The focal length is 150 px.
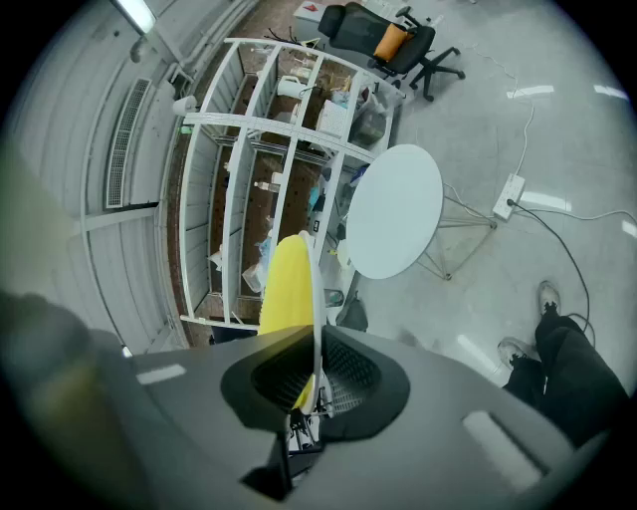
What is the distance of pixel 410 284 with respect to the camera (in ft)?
3.279

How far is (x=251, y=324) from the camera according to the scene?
1.628 meters

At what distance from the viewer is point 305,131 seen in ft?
3.317

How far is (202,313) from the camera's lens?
1.945m

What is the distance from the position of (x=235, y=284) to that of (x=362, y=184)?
1.749 m

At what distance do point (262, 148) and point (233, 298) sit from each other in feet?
5.714

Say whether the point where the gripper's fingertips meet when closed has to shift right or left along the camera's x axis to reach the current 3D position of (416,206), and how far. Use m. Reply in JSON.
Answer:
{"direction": "right", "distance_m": 0.259}

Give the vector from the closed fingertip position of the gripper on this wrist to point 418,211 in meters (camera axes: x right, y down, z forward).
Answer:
(0.259, -0.160, 0.235)

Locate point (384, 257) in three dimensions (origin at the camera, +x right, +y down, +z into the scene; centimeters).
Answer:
(19.9, 1.3, 44.6)

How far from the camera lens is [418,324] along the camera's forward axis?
0.870 metres

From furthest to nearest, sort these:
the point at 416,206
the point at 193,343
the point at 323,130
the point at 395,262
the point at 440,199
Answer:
the point at 193,343 > the point at 323,130 > the point at 395,262 > the point at 416,206 > the point at 440,199

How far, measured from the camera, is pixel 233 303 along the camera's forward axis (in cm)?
159.8

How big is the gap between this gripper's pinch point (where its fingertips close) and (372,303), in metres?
1.414

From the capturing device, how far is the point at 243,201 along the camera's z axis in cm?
154.9

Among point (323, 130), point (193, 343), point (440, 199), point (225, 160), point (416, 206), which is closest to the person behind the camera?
point (440, 199)

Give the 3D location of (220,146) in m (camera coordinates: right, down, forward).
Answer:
(-1.122, -1.192, 1.293)

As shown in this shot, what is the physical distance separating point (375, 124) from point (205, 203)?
1923mm

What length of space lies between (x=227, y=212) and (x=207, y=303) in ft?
5.581

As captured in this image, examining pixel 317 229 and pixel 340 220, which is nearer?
pixel 317 229

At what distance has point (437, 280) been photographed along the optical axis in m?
0.806

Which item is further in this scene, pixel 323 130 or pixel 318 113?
pixel 318 113

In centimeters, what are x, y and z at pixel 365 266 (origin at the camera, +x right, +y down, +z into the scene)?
(16.3, 4.8, 53.0)

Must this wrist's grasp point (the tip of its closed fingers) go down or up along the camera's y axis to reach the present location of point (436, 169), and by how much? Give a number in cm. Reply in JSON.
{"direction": "up", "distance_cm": 25.7}

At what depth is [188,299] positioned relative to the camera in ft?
3.903

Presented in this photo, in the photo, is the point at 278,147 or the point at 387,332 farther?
the point at 278,147

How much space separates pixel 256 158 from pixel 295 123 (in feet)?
2.457

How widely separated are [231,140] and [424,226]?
6.483ft
